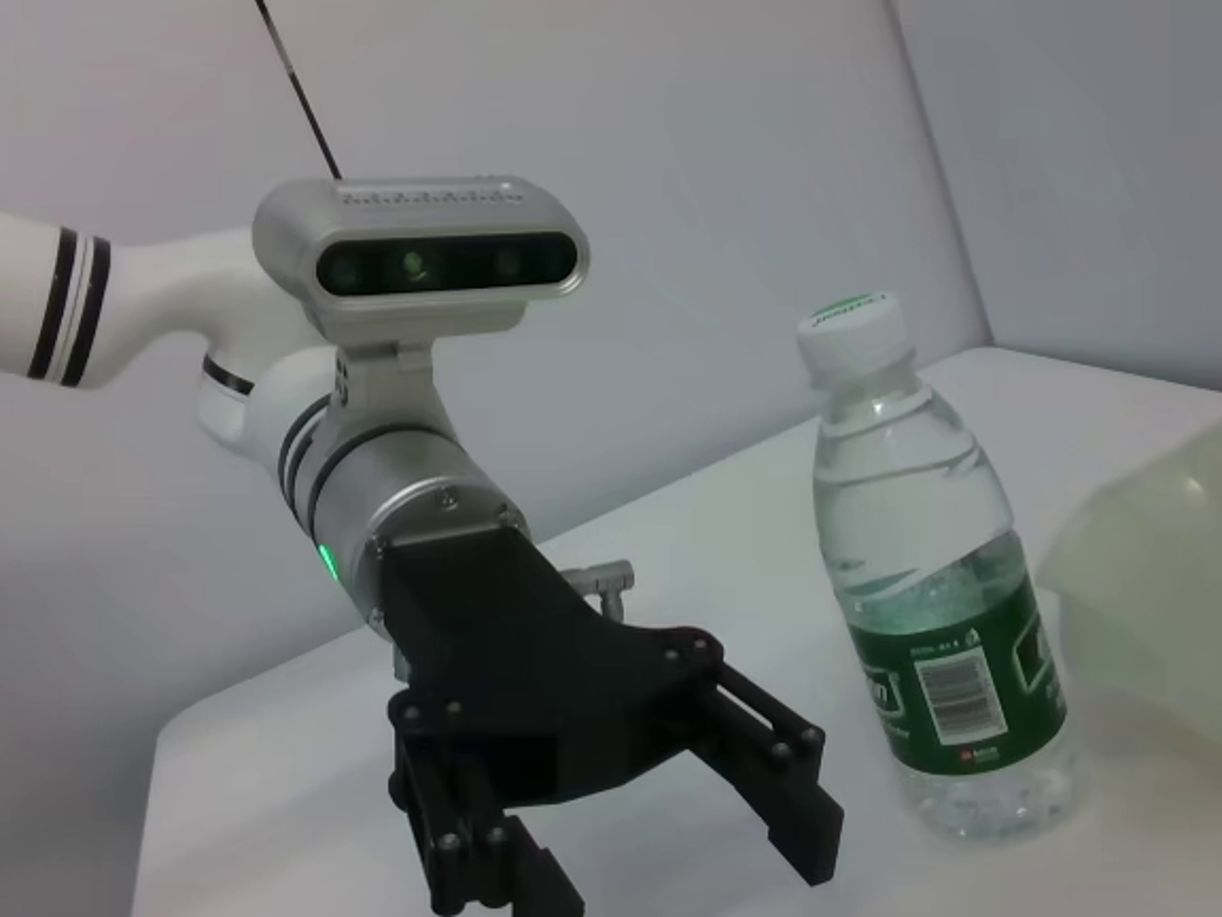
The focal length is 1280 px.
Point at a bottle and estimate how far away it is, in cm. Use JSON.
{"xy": [934, 574], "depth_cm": 38.5}
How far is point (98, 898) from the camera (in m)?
0.848
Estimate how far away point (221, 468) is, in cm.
80.3
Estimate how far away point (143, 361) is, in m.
0.776
